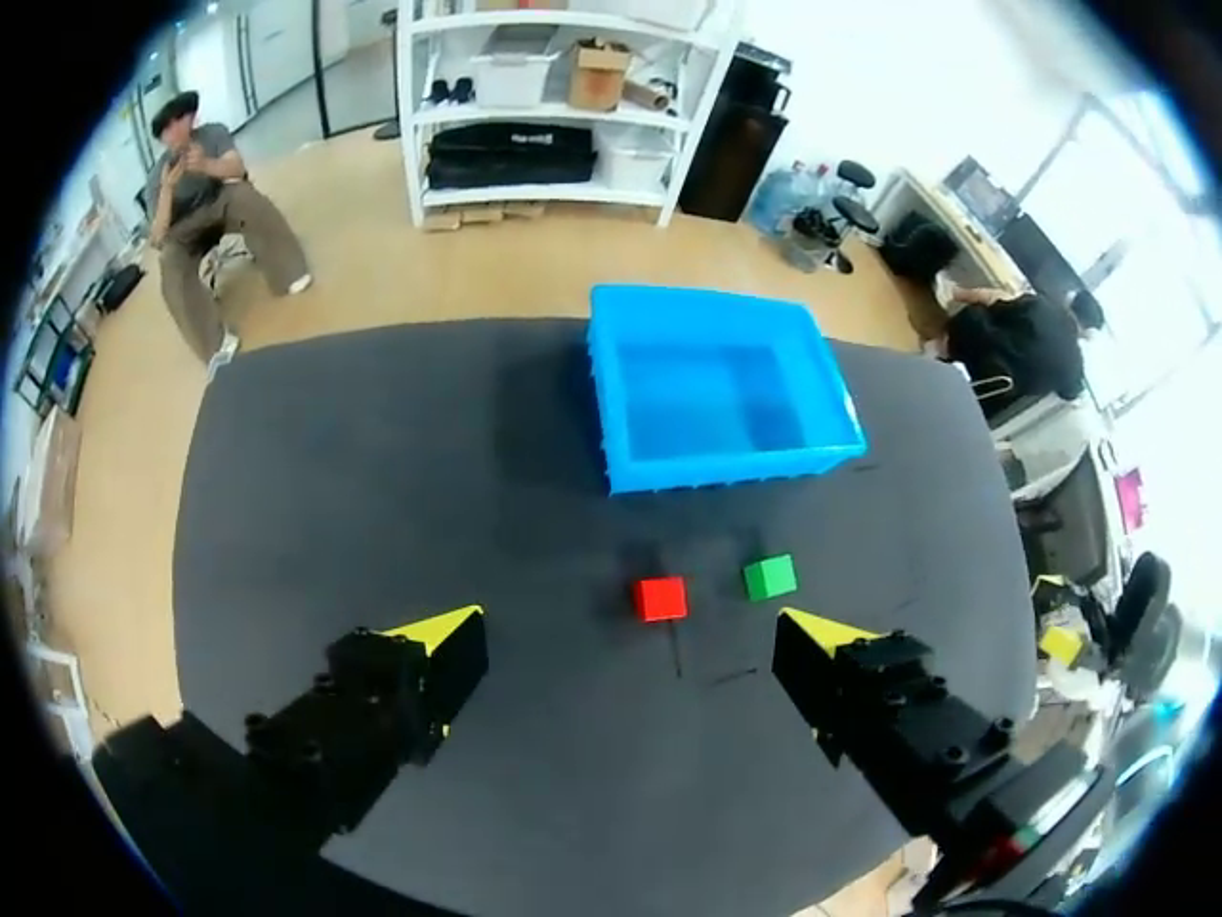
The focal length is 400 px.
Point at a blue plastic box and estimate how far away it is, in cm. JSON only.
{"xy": [718, 386], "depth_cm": 38.2}
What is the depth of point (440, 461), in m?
0.296
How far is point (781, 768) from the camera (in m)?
0.258
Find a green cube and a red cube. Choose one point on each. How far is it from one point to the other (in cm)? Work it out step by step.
Green cube: pixel (770, 577), depth: about 29.2 cm
Red cube: pixel (659, 600), depth: about 26.9 cm
Difference in the image plane: about 8.9 cm
Depth difference = 29.2 - 26.9 = 2.3 cm
Total distance = sqrt(difference in the image plane^2 + depth difference^2) = sqrt(8.9^2 + 2.3^2) = 9.2 cm
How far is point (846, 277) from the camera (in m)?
1.865
